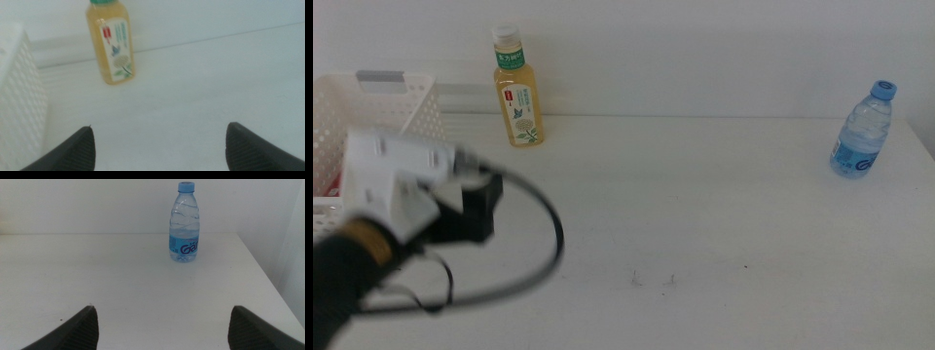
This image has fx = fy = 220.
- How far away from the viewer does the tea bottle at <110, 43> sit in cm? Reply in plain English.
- It's about 32.8 cm away.
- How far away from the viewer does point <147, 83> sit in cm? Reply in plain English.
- It's about 40.1 cm away.
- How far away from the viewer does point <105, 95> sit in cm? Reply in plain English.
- It's about 38.1 cm away.
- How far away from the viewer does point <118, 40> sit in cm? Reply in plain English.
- It's about 32.9 cm away.
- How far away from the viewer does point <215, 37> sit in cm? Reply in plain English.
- It's about 51.2 cm away.
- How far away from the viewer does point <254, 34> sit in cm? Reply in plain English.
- It's about 52.1 cm away.
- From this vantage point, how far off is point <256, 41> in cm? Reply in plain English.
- Its depth is about 49.7 cm.
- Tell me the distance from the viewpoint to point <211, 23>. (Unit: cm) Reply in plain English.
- Somewhere near 48.4 cm.
